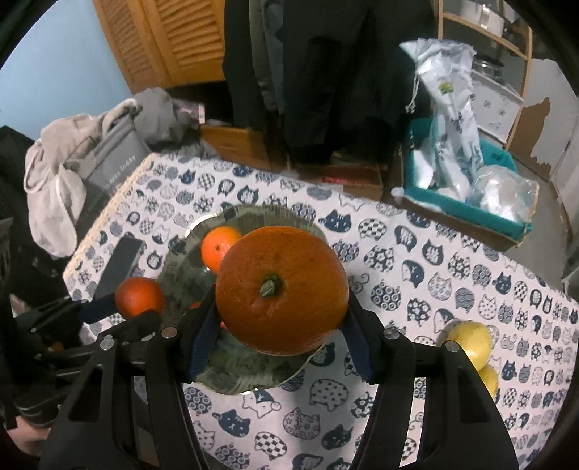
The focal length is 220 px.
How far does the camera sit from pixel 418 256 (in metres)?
0.261

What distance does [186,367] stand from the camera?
0.059 meters

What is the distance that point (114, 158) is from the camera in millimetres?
438

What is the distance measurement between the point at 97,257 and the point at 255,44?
580mm

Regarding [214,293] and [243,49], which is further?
[243,49]

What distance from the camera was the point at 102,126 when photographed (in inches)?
18.45

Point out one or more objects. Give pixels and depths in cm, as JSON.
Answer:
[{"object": "large orange", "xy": [281, 295], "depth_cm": 7.9}]

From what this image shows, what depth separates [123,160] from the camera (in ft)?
1.524

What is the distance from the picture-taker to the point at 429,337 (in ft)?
0.699

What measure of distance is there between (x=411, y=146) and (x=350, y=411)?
485 mm

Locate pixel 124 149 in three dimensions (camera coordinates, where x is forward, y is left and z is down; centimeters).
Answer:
(45.6, 41.1, -22.3)

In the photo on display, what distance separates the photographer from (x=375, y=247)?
0.272 m

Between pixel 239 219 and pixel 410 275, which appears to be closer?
pixel 410 275

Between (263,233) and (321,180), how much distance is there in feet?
2.262

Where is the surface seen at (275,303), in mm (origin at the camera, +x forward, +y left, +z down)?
(78, 1, 25)

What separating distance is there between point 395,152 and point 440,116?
0.204 m

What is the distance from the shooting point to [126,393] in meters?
0.048
